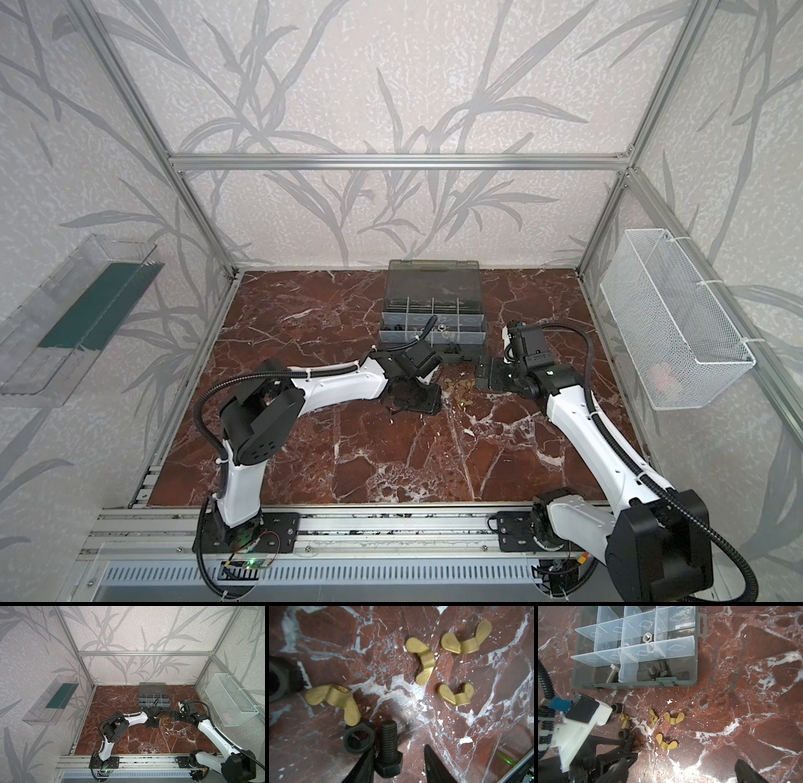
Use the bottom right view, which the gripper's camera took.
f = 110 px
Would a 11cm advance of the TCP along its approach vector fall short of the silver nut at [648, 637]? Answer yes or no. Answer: yes
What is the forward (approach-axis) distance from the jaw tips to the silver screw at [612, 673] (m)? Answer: approx. 0.208m
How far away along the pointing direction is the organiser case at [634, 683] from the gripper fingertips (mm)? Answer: approx. 146mm
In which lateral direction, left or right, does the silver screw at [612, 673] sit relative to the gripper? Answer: left
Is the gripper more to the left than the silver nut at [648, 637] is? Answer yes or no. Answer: no
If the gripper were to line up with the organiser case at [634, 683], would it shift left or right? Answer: left
